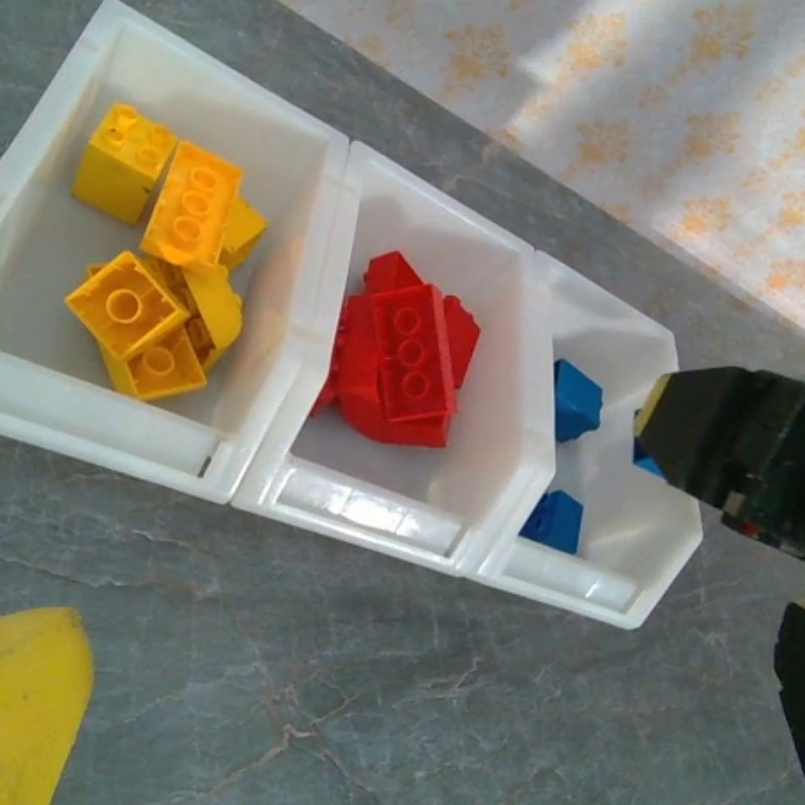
Please find the distance between the bins at 377,513 and the gripper's fingertips. Use cm. Leave out the unit. Answer: 21.4
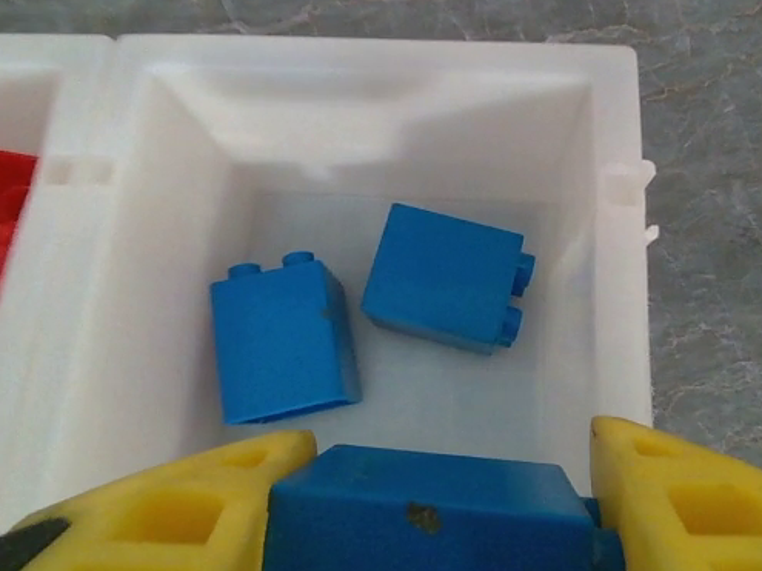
Please find the distance between the blue brick at 430,537 and the gripper's fingertips. Use cm. Leave out the unit. Answer: 2.7
